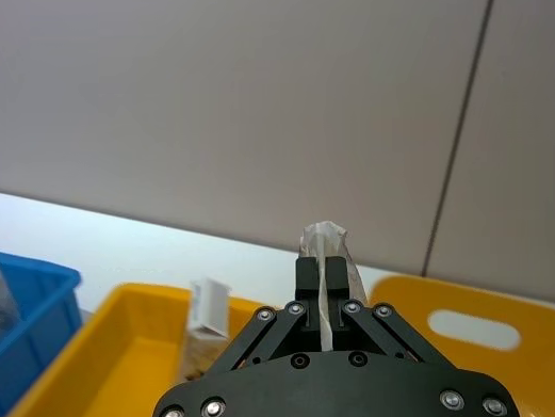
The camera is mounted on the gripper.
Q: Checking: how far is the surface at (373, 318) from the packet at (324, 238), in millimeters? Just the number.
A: 40
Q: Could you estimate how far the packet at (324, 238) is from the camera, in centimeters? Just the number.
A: 17
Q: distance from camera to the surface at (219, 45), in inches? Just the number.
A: 19
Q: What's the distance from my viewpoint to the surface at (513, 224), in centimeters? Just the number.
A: 49
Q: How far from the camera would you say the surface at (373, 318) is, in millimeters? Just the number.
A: 145
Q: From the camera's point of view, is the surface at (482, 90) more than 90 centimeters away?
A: No
